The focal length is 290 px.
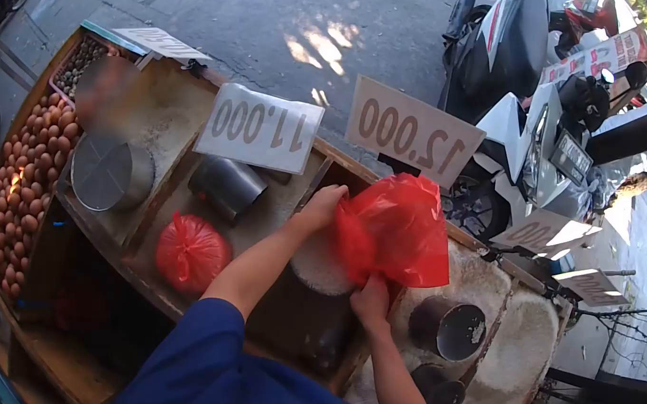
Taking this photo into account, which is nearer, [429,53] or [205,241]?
[205,241]

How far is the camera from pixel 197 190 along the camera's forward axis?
616 mm

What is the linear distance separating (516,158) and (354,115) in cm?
73.5

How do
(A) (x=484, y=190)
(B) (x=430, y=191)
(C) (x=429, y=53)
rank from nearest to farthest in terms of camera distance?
(B) (x=430, y=191) < (A) (x=484, y=190) < (C) (x=429, y=53)

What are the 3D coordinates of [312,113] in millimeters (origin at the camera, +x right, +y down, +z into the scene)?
(-22, -158, 508)

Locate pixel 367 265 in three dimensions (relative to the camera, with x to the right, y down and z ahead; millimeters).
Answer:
(94, 139, 617)

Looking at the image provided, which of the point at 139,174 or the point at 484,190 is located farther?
the point at 484,190

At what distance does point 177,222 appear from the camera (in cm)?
57.9

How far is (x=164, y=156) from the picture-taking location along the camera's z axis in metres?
0.691

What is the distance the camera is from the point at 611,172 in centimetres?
98.1

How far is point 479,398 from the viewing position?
1.969 ft

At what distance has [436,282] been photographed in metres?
0.573

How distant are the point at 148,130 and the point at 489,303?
3.348 ft

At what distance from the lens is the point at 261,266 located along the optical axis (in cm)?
41.1

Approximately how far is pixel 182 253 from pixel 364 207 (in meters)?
0.401

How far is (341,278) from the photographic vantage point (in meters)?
0.619

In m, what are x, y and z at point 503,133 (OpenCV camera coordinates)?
(0.664, -0.252, 0.912)

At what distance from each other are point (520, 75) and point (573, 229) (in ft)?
3.299

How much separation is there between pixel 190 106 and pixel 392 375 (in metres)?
0.805

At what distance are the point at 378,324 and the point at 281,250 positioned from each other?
0.818ft

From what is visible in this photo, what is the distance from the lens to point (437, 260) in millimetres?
563

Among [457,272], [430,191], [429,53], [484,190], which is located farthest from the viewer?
[429,53]
